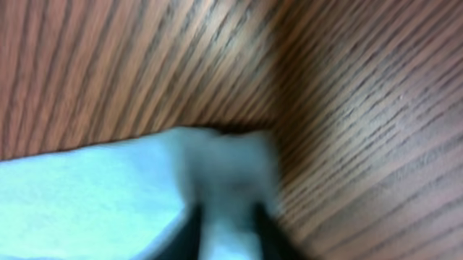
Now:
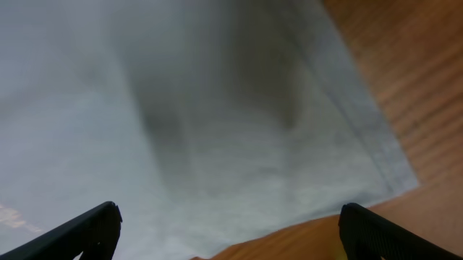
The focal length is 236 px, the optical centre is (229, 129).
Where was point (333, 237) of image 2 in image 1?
out of view
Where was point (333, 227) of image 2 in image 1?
out of view
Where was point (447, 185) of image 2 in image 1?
out of view
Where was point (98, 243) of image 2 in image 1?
on the gripper
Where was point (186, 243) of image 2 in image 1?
out of view
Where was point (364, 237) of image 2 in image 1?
on the gripper
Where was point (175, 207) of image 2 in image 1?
out of view
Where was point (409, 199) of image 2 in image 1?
out of view
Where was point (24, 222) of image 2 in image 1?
out of view
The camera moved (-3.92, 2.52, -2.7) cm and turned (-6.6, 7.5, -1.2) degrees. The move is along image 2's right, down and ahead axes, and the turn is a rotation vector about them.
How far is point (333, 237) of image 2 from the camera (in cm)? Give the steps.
Same point in image 1: out of view, so can't triangulate
Depth: about 19.0 cm
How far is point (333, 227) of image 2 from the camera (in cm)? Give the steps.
Same point in image 1: out of view, so can't triangulate
Depth: about 18.2 cm
